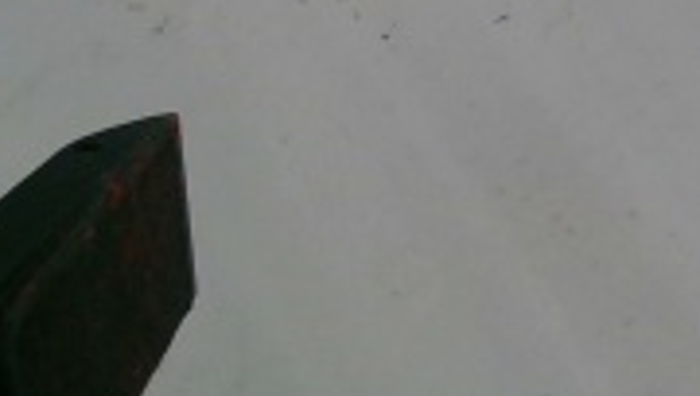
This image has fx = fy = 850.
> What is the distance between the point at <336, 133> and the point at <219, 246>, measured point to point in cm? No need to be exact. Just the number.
5
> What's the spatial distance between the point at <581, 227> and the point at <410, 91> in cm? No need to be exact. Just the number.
7
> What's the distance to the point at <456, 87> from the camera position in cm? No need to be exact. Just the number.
26
